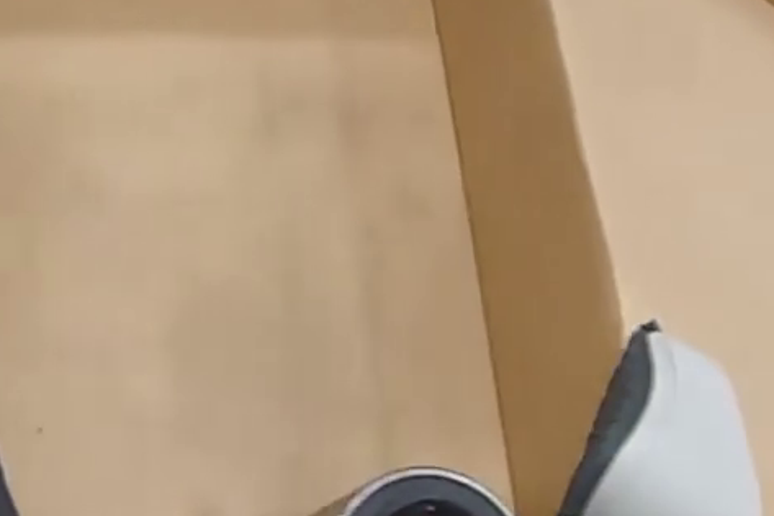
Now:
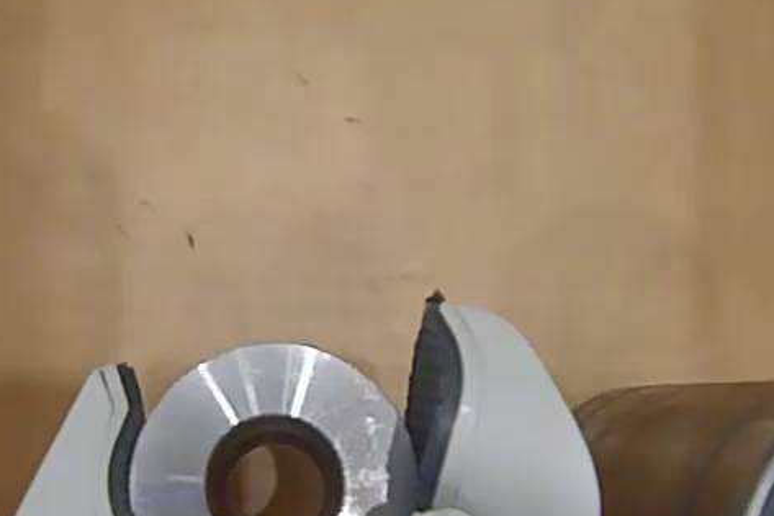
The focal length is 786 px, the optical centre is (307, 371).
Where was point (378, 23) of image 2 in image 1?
[157, 284]
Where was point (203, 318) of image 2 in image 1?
[50, 481]
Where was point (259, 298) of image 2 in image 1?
[87, 465]
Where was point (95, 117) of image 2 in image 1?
out of view
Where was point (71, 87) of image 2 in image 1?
out of view
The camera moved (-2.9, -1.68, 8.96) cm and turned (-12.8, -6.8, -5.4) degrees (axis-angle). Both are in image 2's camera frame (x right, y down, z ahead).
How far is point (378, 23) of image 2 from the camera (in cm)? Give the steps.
In image 1: (157, 284)
Lens distortion: small
Without the rotation = (157, 284) rotated by (12.8, 6.8, 5.4) degrees = (264, 91)
Shift in x = 264 - 378 = -114 px
Pixels from centre = 264 - 307 = -43 px
Depth = (focal length * move right - pixels from centre * move ahead) / shift = (786 * (-2.9) - (-43) * 8.96) / (-114) = (-2279.4 - (-385.28)) / (-114) = -1894.12 / (-114) = 16.6 cm
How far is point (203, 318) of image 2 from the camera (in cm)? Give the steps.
In image 1: (50, 481)
Lens distortion: small
Without the rotation = (50, 481) rotated by (12.8, 6.8, 5.4) degrees = (150, 284)
Shift in x = 150 - 203 = -53 px
Pixels from centre = 150 - 307 = -157 px
Depth = (focal length * move right - pixels from centre * move ahead) / shift = (786 * (-2.9) - (-157) * 8.96) / (-53) = (-2279.4 - (-1406.72)) / (-53) = -872.68 / (-53) = 16.5 cm
